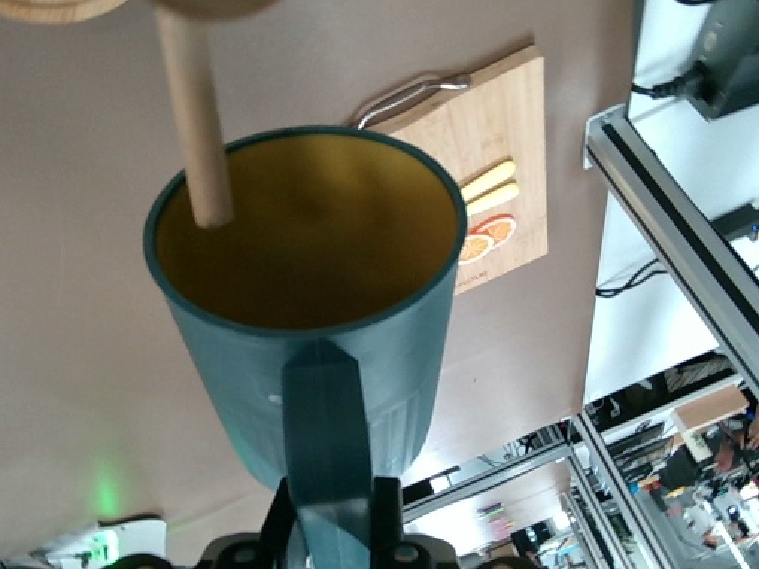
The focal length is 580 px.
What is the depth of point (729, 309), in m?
0.474
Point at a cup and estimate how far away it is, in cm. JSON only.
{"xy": [312, 303], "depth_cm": 21.4}
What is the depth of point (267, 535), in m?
0.128
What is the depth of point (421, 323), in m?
0.147
